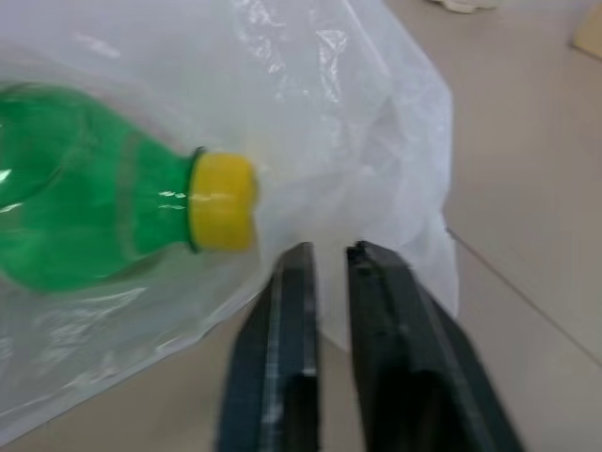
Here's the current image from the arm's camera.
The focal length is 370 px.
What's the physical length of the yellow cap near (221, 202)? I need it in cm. 2.9 centimetres
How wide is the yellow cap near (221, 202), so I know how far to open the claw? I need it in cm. 1.8 centimetres
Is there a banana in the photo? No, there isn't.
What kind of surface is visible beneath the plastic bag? It is a smooth, beige surface that looks tiled, with a thin dark seam.
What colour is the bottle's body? The bottle's body is green.
